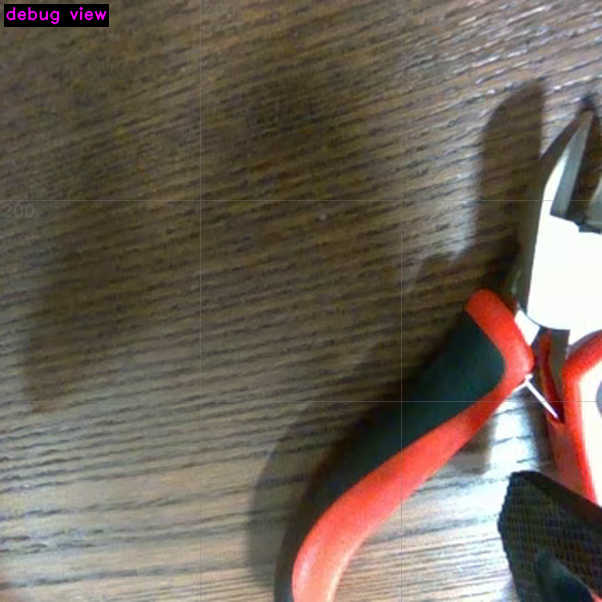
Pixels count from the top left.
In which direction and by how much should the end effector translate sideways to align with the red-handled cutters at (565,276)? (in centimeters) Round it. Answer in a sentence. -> It comes to 5 cm right.
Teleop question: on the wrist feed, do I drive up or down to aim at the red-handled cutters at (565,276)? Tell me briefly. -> Up, in the image.
